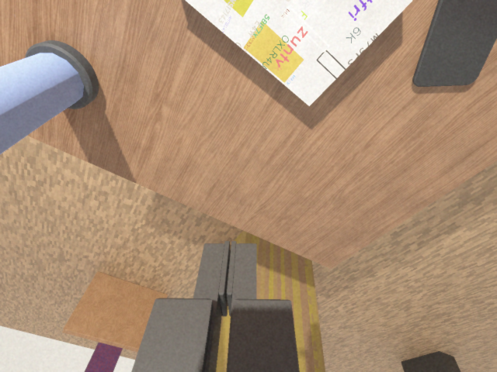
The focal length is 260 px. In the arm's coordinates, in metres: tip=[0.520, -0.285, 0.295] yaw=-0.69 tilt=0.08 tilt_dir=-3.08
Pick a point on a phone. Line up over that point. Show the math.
Phone: at (457, 43)
Spot straight below the gripper: (261, 64)
Offset right in the picture ≈ 0.231 m
Offset up in the picture ≈ 0.027 m
Picture right, in the arm's axes = (cos(yaw), sin(yaw)) = (cos(-0.69), sin(-0.69)) = (0.771, -0.637)
Picture up, in the arm's axes = (-sin(yaw), cos(yaw)) = (0.637, 0.771)
Move = offset right × picture right + offset up × picture up = 0.231 × (0.771, -0.637) + 0.027 × (0.637, 0.771) = (0.195, -0.126) m
Goal = tip + move = (0.520, -0.285) + (0.195, -0.126) = (0.715, -0.411) m
Length of the move = √(0.195² + (-0.126)²) = 0.232 m
Lined up already (within 0.02 m)? 0.232 ≥ 0.02, so no
